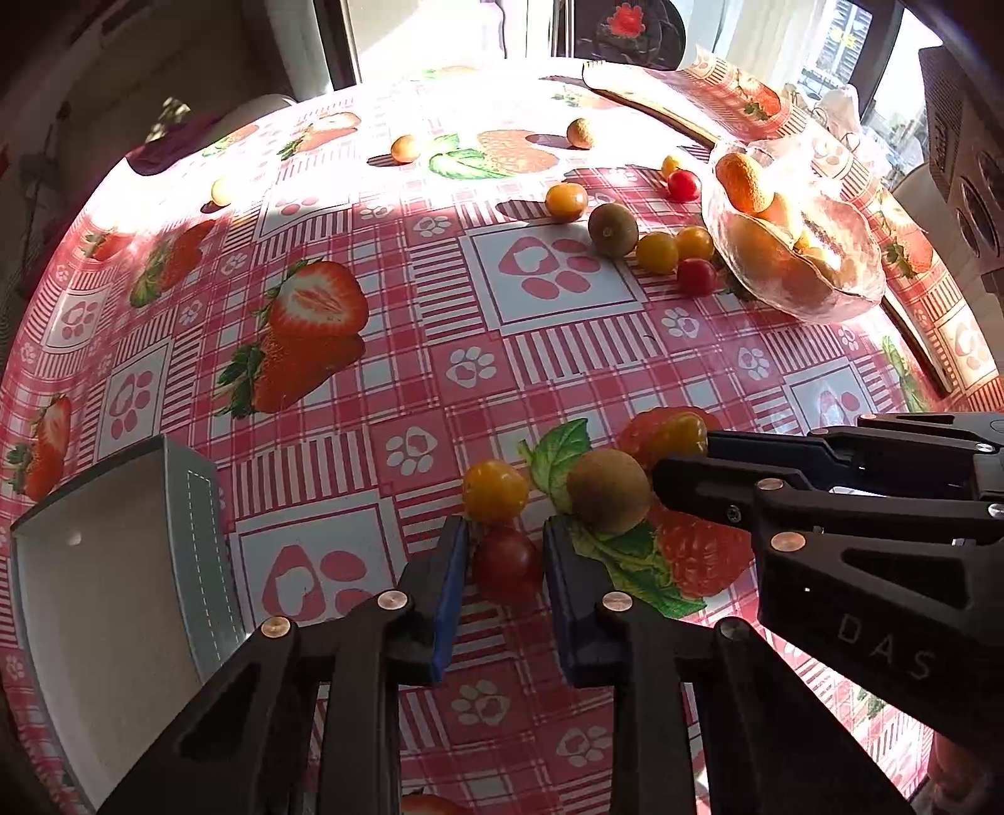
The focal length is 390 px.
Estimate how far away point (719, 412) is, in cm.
14.6
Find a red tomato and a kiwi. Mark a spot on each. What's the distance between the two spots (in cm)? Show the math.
Red tomato: pixel (507, 565), depth ≈ 10.9 cm
Kiwi: pixel (607, 483), depth ≈ 11.7 cm
Difference across the image ≈ 3.9 cm
Depth difference = 11.7 - 10.9 = 0.8 cm
Straight-line distance = √(difference across the image² + depth difference²) = √(3.9² + 0.8²) = 4.0 cm
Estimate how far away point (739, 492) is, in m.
0.090
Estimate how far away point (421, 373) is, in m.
0.151
